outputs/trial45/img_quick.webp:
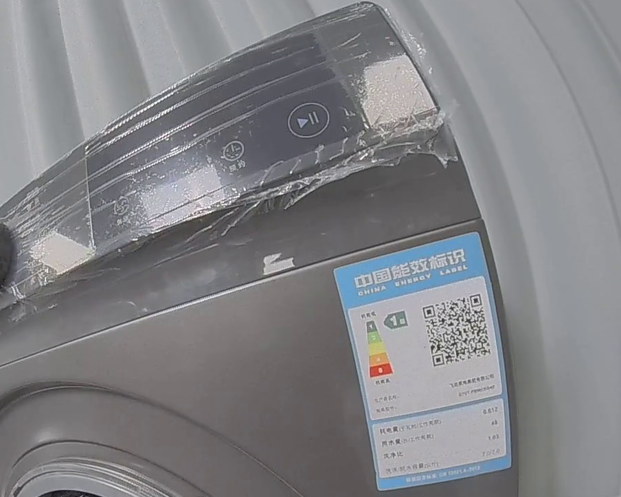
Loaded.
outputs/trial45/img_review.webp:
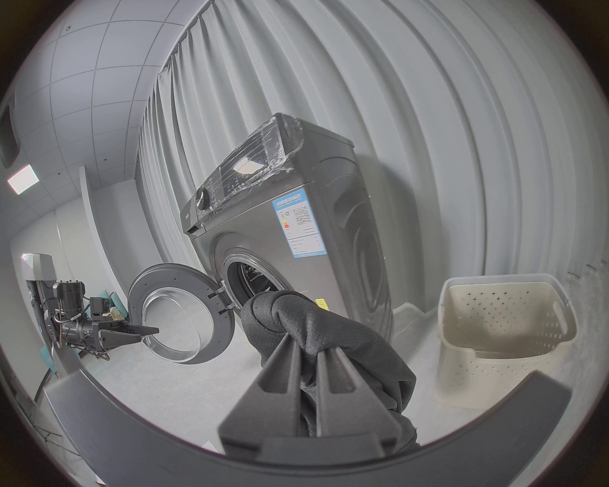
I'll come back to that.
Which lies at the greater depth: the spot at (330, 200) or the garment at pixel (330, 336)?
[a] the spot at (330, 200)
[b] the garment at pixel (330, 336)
a
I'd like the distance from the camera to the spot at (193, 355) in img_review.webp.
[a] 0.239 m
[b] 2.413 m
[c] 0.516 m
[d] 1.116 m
c
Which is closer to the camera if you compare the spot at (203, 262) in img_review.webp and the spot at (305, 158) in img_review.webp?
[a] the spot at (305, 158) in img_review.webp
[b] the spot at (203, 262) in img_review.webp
a
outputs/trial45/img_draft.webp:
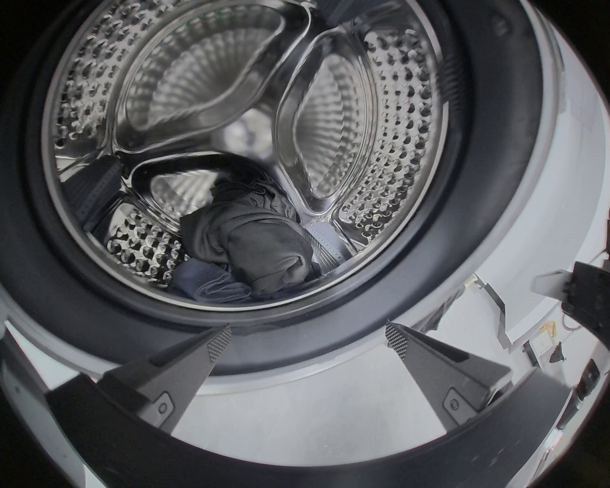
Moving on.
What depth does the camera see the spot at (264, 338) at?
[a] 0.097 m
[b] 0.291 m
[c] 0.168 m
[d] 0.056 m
c
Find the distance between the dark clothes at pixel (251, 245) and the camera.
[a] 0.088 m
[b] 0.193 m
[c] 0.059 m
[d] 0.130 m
b
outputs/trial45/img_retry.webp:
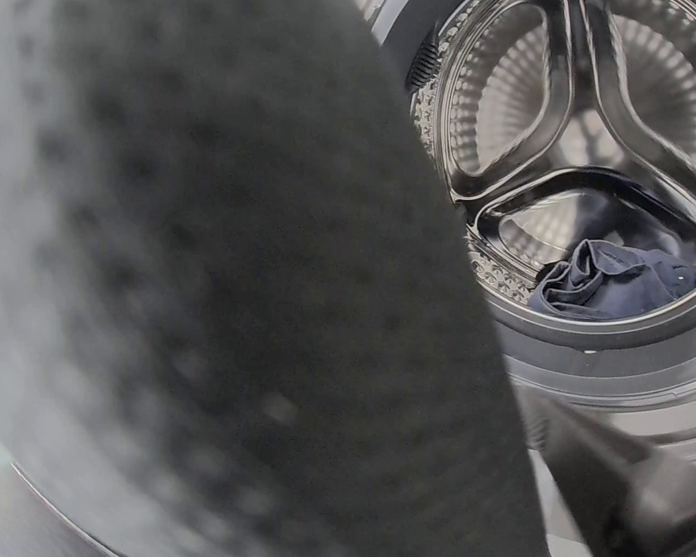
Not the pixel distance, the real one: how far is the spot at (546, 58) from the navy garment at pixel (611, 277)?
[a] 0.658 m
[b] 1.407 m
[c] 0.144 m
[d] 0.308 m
d
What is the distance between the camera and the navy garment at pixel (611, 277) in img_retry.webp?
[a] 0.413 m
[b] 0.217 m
b
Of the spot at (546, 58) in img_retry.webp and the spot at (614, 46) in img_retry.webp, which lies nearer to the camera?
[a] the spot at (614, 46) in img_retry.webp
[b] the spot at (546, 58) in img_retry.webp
a
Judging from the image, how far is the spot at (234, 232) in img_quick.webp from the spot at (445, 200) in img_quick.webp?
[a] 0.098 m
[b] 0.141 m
a
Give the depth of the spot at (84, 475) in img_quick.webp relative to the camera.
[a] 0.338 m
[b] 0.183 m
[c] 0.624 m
b
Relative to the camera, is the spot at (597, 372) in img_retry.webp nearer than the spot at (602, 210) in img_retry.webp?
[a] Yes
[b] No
a
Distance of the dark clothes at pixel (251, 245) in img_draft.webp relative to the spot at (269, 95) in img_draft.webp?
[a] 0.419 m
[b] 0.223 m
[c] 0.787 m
b
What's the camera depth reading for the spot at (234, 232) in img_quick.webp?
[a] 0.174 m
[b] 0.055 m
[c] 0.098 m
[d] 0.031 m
a
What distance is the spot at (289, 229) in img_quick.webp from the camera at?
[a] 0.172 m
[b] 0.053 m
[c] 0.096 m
a
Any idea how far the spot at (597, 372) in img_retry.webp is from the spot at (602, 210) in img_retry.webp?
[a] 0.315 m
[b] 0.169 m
a
